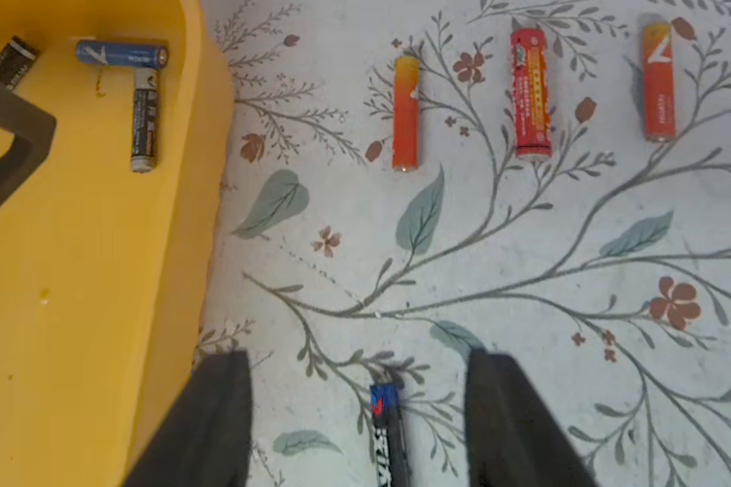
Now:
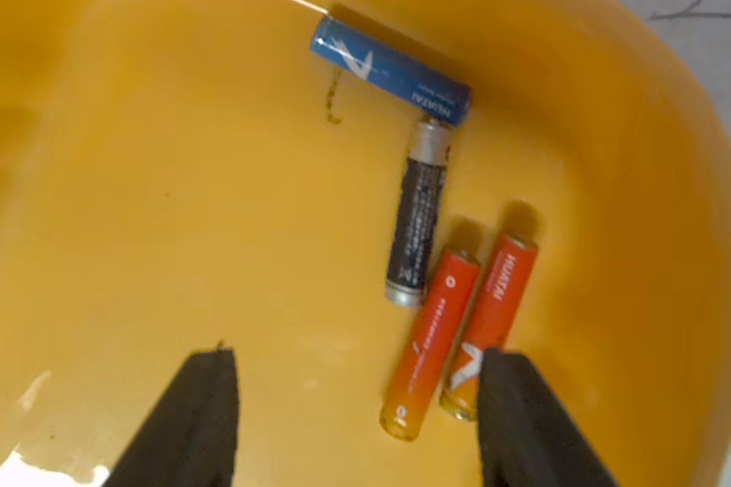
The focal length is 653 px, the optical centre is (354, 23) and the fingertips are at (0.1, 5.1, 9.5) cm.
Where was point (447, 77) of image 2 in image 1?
[146, 44]
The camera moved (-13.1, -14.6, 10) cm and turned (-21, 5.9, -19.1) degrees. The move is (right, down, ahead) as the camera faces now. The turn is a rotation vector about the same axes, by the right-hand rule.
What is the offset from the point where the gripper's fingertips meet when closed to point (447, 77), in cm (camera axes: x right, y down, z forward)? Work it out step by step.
Match in image 1: (146, 44)
Lens distortion: small
With the camera's turn undone = (146, 44) rotated by (21, -5.9, 19.1) degrees = (98, -297)
Shift in y = -297 − 77 = -374 px
Pixels from centre = -297 − 23 = -320 px
Depth = (focal length × move down − pixels from centre × move ahead) / shift = (653 × (-14.6) − (-320) × 10) / (-374) = (-9533.8 − (-3200)) / (-374) = -6333.8 / (-374) = 16.9 cm
Right of the camera = (x − centre x) × depth / focal length = (447 − 354) × 16.9 / 653 = 2.4 cm
Down from the camera = (y − centre y) × depth / focal length = (77 − 23) × 16.9 / 653 = 1.4 cm
Offset = (right, down, depth) − fingertips = (2.4, 1.4, 16.9) − (0.1, 5.1, 9.5) = (2.3, -3.7, 7.4) cm
Between the fingers? no
